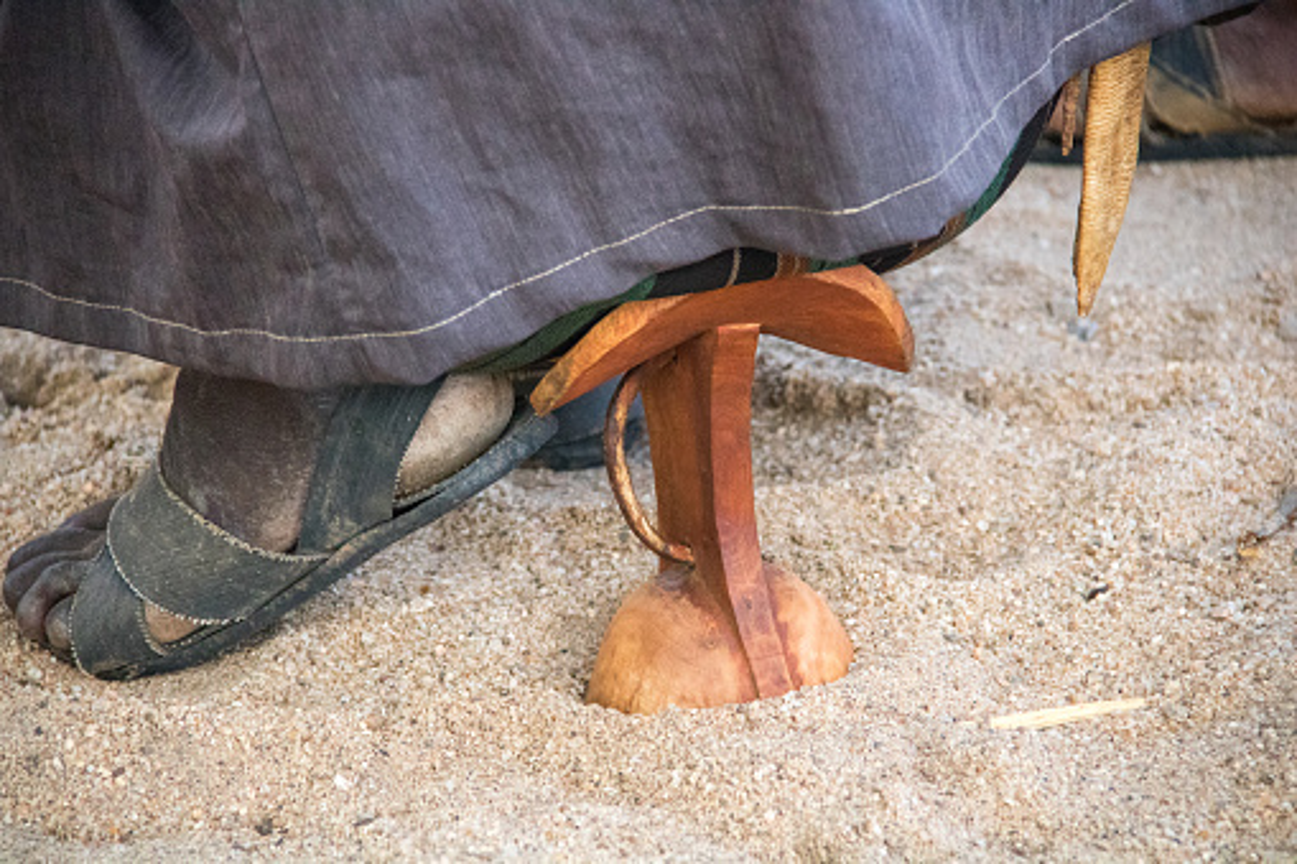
Q: In three-dimensional space, how far apart are the dark blue sandal at pixel [261, 577] and the wooden stool base at pixel [709, 643]? No need to be exact. Spell it out.
A: Twenty-one centimetres.
Q: What's the minimum gripper opening that fits around the leather sandal strap at pixel [189, 551]? No need to be exact. Spell it out.
A: Four centimetres.
Q: For this image, determine the depth of the dark blue sandal at pixel [261, 577]. No need to be exact. Spell it out.
A: Ninety centimetres.
Q: Okay, and how long is the small twig on sand at pixel [1066, 714]? No need to be exact. Spell it out.
A: Seven centimetres.
Q: Grasp planning: width of the dark blue sandal at pixel [261, 577]? No need to be exact. Spell it out.
A: Nine centimetres.
